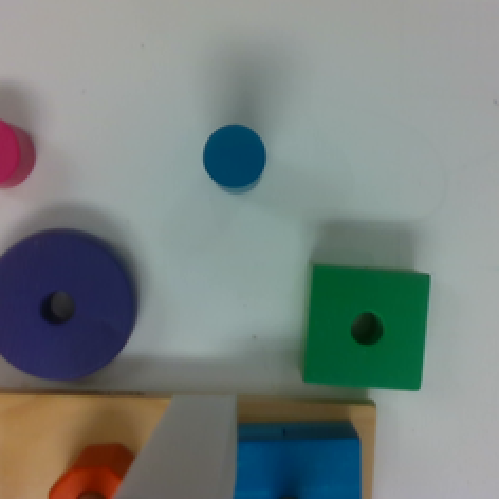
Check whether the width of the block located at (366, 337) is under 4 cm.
no

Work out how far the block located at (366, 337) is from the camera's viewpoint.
Looks like 34.5 cm.

